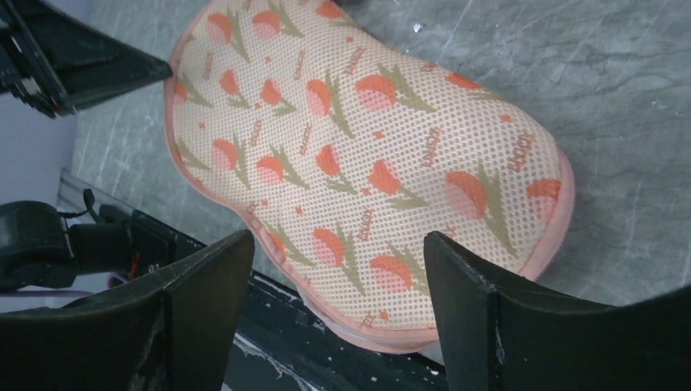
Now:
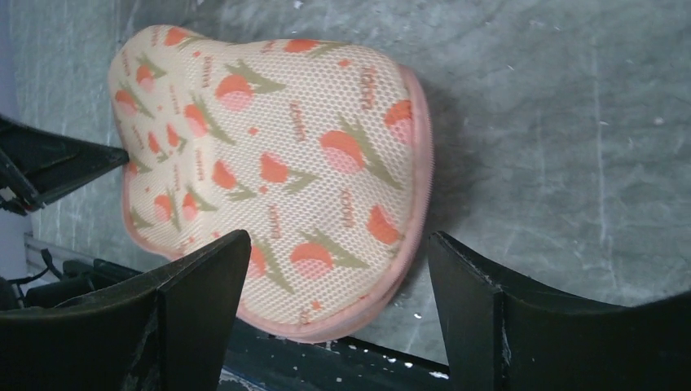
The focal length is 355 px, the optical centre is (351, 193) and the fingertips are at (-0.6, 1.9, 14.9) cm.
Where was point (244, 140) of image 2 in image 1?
[365, 139]
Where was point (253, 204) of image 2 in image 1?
[350, 199]
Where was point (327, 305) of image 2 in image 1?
[394, 320]
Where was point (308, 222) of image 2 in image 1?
[401, 240]
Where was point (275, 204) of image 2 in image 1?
[373, 210]
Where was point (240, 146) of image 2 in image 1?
[358, 142]
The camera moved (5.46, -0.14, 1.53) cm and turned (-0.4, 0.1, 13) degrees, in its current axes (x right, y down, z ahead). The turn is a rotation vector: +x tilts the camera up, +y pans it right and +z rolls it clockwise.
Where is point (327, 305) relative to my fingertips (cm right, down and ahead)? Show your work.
Same point in image 1: (394, 320)
Lens distortion: small
With the camera's turn undone = (394, 320) rotated by (0.4, -0.1, -13) degrees = (420, 304)
Shift in x = 420 - 327 = 93 px
Pixels from centre = 420 - 351 = 69 px
Depth = (focal length · move right - pixels from centre · move ahead) / shift = (355 · 5.46 - 69 · 1.53) / 93 = (1938.3 - 105.57) / 93 = 1832.73 / 93 = 19.7 cm
Right of the camera = (x - centre x) · depth / focal length = (327 - 351) · 19.7 / 355 = -1.3 cm
Down from the camera = (y - centre y) · depth / focal length = (305 - 193) · 19.7 / 355 = 6.2 cm
From the fingertips = (right, down, depth) - fingertips = (-1.3, 6.2, 19.7) - (-0.6, 1.9, 14.9) = (-0.7, 4.3, 4.8) cm
Between the fingers? no
